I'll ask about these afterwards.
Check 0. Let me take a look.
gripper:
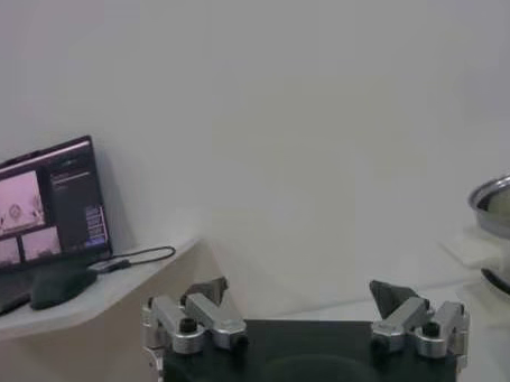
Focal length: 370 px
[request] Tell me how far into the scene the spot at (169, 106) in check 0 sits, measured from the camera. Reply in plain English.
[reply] Relative to the camera, the spot at (169, 106) in check 0 sits at a depth of 808 millimetres.
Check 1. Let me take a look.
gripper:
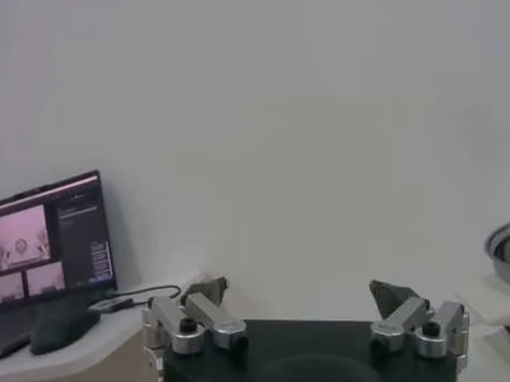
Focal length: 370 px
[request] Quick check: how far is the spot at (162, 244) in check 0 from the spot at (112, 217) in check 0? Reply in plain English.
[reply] The distance separating the spot at (162, 244) in check 0 and the spot at (112, 217) in check 0 is roughly 139 millimetres.
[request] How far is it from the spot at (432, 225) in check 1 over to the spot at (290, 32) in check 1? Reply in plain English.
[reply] The estimated distance from the spot at (290, 32) in check 1 to the spot at (432, 225) in check 1 is 457 millimetres.
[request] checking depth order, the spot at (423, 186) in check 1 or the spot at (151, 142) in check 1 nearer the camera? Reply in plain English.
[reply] Looking at the spot at (423, 186) in check 1 and the spot at (151, 142) in check 1, the camera sits closer to the spot at (423, 186) in check 1.
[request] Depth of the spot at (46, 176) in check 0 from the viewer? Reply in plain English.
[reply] Looking through the camera, the spot at (46, 176) in check 0 is about 893 millimetres away.
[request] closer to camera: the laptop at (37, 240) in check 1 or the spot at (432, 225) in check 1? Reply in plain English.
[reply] Of the laptop at (37, 240) in check 1 and the spot at (432, 225) in check 1, the camera is closer to the spot at (432, 225) in check 1.
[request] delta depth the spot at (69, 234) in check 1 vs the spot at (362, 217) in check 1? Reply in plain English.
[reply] Compared with the spot at (362, 217) in check 1, the spot at (69, 234) in check 1 is farther from the lens by 194 millimetres.
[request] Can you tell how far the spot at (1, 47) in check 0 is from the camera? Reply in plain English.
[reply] The range from the camera to the spot at (1, 47) in check 0 is 944 millimetres.
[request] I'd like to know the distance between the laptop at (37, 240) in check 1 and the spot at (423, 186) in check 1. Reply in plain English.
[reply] The laptop at (37, 240) in check 1 and the spot at (423, 186) in check 1 sit about 857 millimetres from each other.
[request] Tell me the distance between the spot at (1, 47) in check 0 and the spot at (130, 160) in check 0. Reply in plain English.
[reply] As the crow flies, the spot at (1, 47) in check 0 to the spot at (130, 160) in check 0 is 445 millimetres.
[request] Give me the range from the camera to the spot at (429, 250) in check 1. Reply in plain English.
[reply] The z-distance from the camera to the spot at (429, 250) in check 1 is 633 millimetres.
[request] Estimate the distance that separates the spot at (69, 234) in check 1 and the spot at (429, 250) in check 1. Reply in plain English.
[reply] Between the spot at (69, 234) in check 1 and the spot at (429, 250) in check 1, the distance is 766 millimetres.
